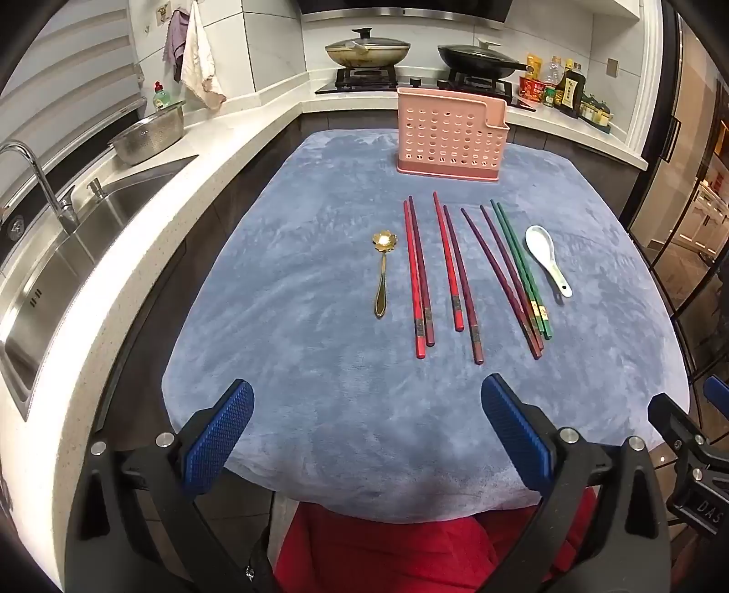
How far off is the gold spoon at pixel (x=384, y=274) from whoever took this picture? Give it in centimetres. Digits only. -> 31.0
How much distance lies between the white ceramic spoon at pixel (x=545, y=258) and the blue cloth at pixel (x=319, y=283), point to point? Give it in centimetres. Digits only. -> 28.5
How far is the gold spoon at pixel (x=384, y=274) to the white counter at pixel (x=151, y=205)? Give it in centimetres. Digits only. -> 38.9
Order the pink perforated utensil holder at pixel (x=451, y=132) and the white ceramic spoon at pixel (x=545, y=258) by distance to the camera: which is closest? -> white ceramic spoon
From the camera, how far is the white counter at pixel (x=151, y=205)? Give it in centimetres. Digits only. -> 33.8
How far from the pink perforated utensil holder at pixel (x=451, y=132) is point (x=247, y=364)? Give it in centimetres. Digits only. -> 42.8
